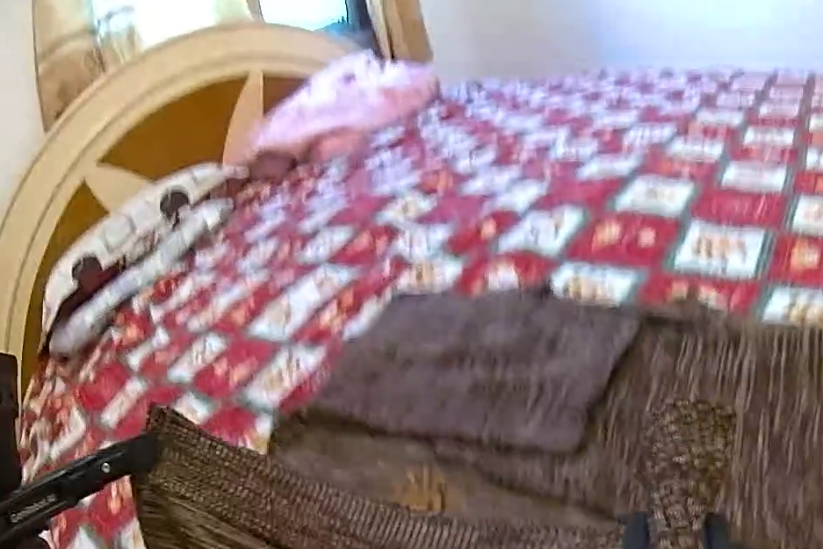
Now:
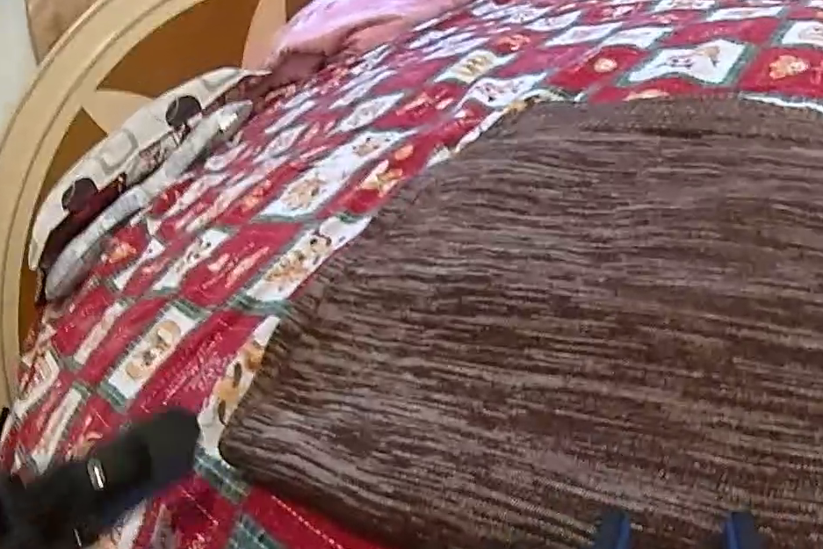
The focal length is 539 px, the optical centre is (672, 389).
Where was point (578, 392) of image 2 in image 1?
out of view
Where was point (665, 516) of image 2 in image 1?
out of view
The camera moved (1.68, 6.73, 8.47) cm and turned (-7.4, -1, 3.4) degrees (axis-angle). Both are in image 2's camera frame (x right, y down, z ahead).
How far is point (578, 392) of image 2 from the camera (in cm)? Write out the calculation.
In image 1: out of view, so can't triangulate
Depth by eye ≈ 15.7 cm
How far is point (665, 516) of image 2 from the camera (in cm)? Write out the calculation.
In image 1: out of view, so can't triangulate
Depth by eye ≈ 12.9 cm
